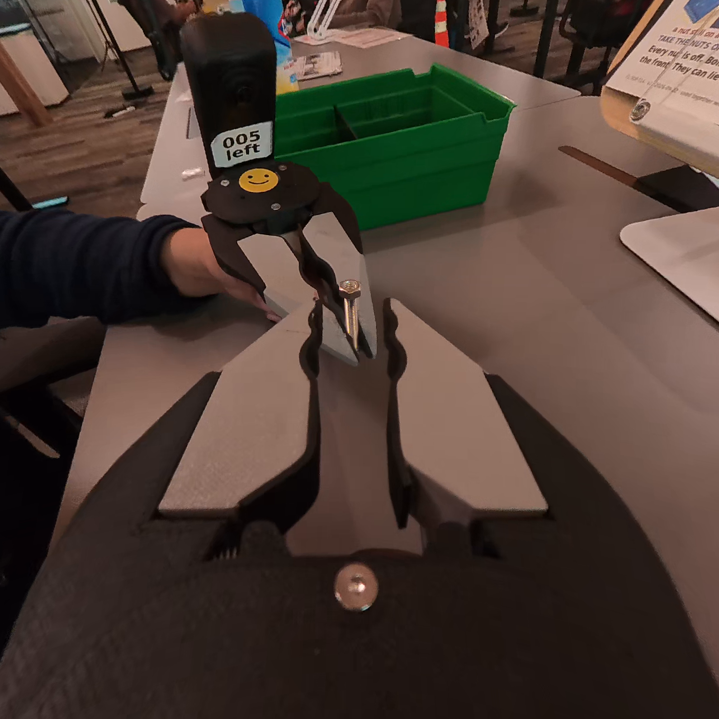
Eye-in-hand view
camera distance: the point at [250, 137] less than the point at [174, 486]?
Answer:
no
What is the direct line distance between the point at [250, 137] and the point at [251, 322]? In mm, please.
Answer:
160 mm
What's the depth to the point at [251, 322]? In mm, please.
Answer:
335 mm
